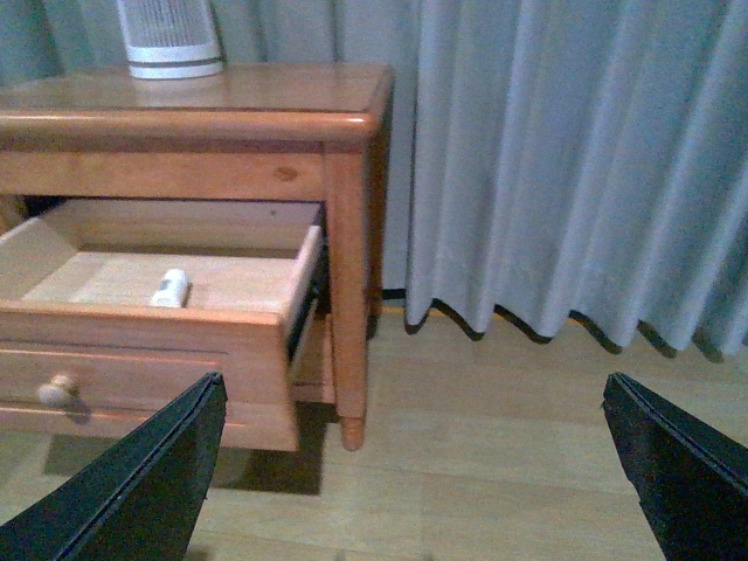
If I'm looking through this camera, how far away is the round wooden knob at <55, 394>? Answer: I'd estimate 36.5 centimeters.
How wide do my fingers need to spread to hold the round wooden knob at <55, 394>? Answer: Best guess: 3.0 centimeters.
